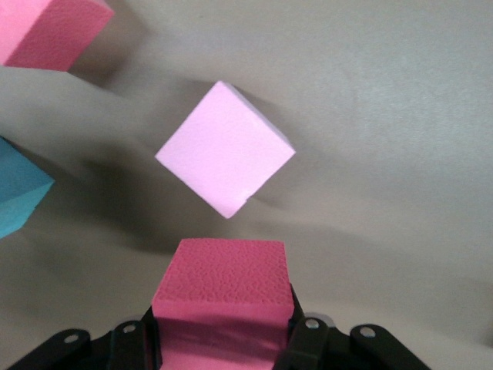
Any idea how wide the light pink block located at x=225, y=149 is? Measure in inches. Round it. Digits only.
2
Now determine: the red block located at x=222, y=296 or the light pink block located at x=225, y=149, which is farther from the camera?
light pink block
Say how far the light pink block located at x=225, y=149 is from the red block located at x=222, y=296. Measure in inches. Round it. Digits only.
3
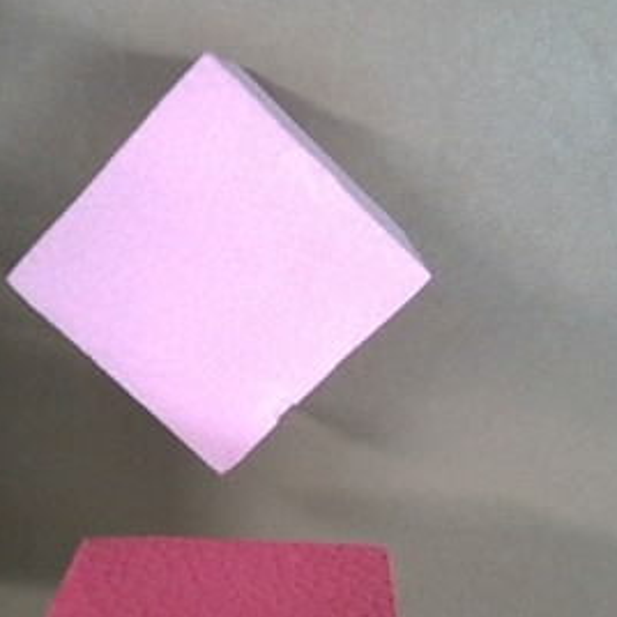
Any idea how wide the pink block is? Measure in inches. Round it. Digits only.
2
